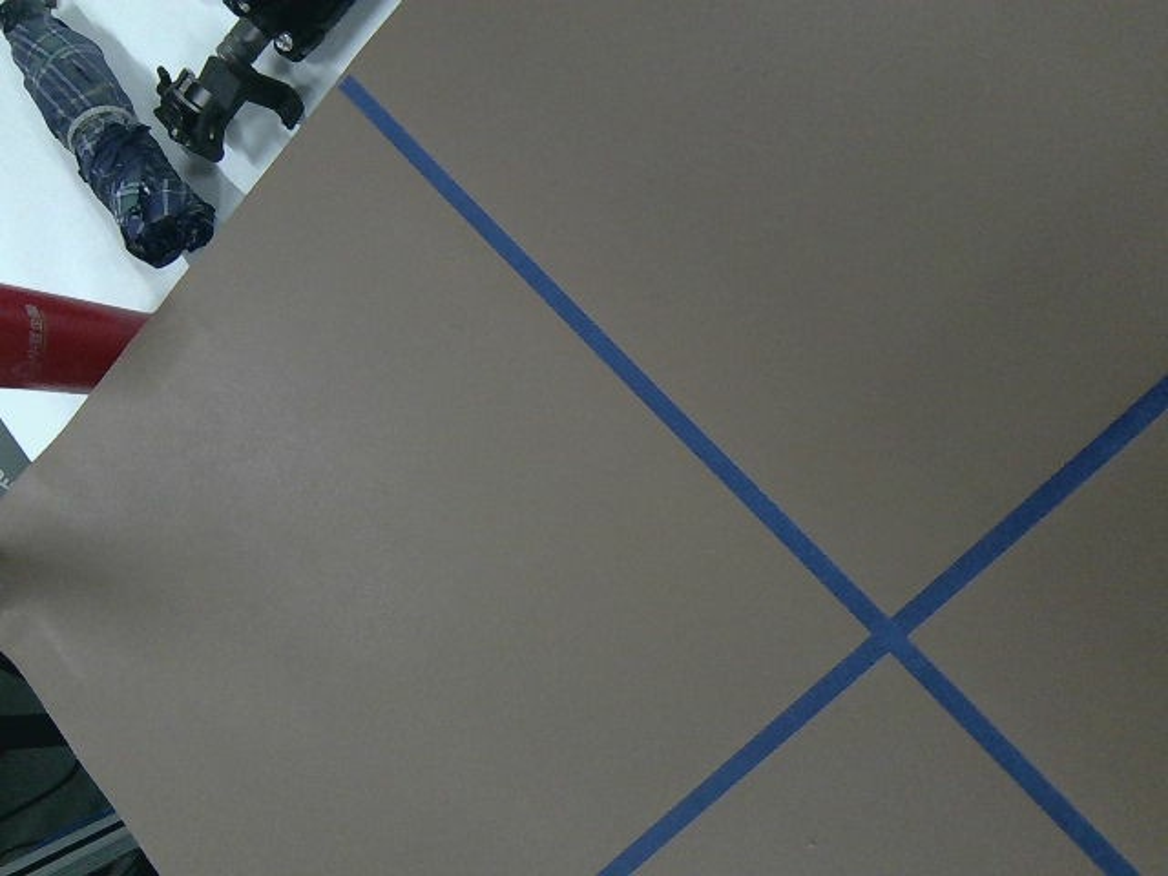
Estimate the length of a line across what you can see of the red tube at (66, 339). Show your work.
Actual size ~ 5.8 cm
Endpoints: (56, 390), (74, 300)
Size in the image = sqrt((74 - 56)**2 + (390 - 300)**2) = 92 px
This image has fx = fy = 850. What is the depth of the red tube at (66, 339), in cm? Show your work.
Depth = focal length * actual size / size in the image = 850 * 5.8 / 92 = 53.6 cm
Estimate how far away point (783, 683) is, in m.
0.387
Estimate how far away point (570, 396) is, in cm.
42.0
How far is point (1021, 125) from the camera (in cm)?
36.2
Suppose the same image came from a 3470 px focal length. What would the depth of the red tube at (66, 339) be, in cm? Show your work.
Depth = focal length * actual size / size in the image = 3470 * 5.8 / 92 = 218.8 cm
